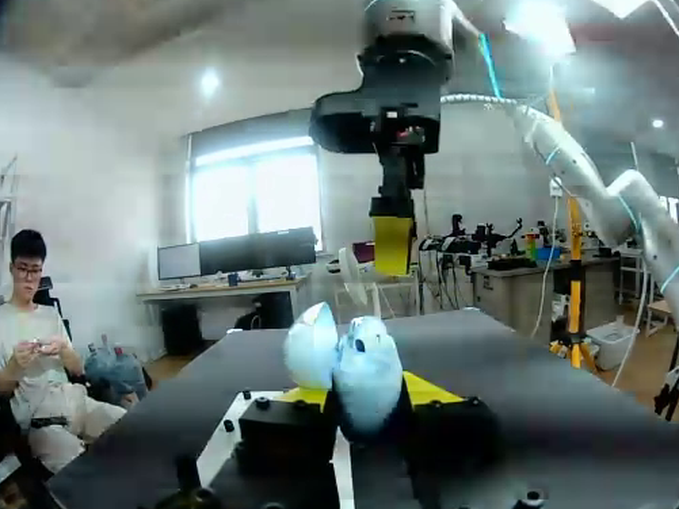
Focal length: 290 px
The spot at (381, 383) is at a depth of 9.2 centimeters.
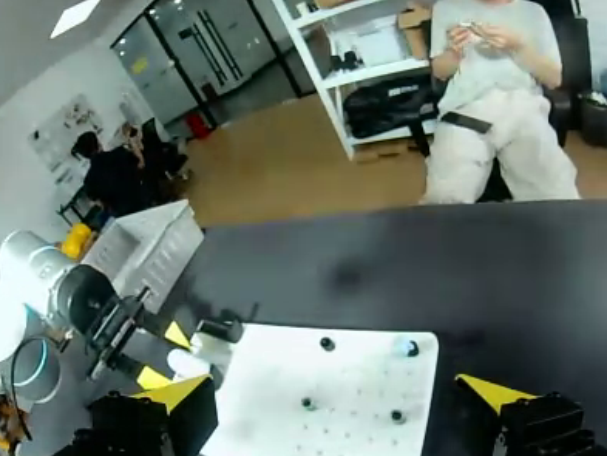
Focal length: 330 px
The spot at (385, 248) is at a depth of 36.7 centimeters.
